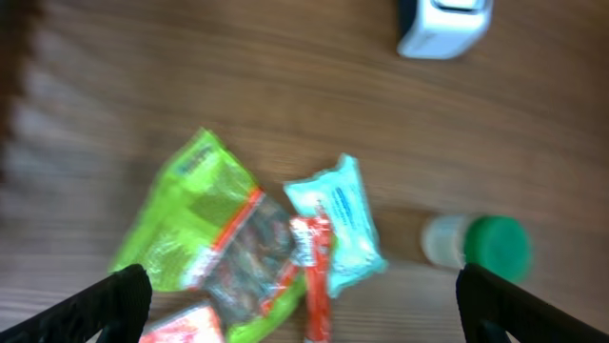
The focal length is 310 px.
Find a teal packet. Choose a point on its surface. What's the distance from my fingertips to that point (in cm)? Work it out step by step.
Where the fingertips would meet: at (302, 281), depth ≈ 9.5 cm
Teal packet: at (333, 189), depth ≈ 30.9 cm
Ahead = object depth - fingertip depth = 30.9 - 9.5 = 21.4 cm
Right of the fingertips ≈ 2.9 cm
Down from the fingertips ≈ -1.7 cm
Total distance = √(ahead² + right² + down²) = √(21.4² + 2.9² + (-1.7)²) = 21.7 cm
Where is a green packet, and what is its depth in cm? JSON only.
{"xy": [210, 239], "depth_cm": 25.9}
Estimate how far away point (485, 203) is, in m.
0.40
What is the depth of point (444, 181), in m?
0.38
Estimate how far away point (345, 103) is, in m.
0.35
